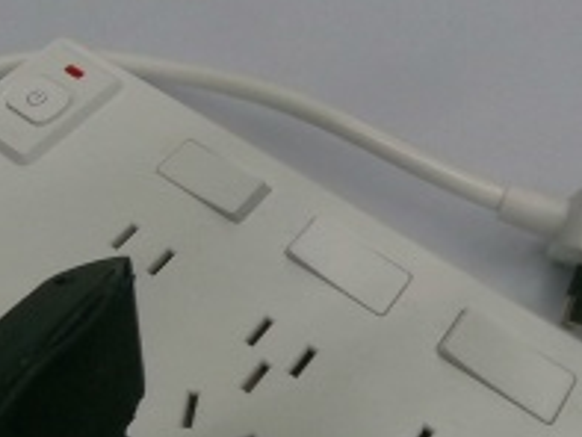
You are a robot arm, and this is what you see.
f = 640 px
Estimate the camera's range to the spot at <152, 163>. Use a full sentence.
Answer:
The spot at <152, 163> lies at roughly 18cm from the camera.
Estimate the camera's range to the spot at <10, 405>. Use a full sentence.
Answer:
The spot at <10, 405> lies at roughly 6cm from the camera.
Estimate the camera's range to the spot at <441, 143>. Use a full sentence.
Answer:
The spot at <441, 143> lies at roughly 21cm from the camera.
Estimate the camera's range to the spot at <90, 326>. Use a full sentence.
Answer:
The spot at <90, 326> lies at roughly 8cm from the camera.
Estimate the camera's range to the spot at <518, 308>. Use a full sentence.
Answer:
The spot at <518, 308> lies at roughly 15cm from the camera.
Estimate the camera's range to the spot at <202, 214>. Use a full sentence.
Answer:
The spot at <202, 214> lies at roughly 17cm from the camera.
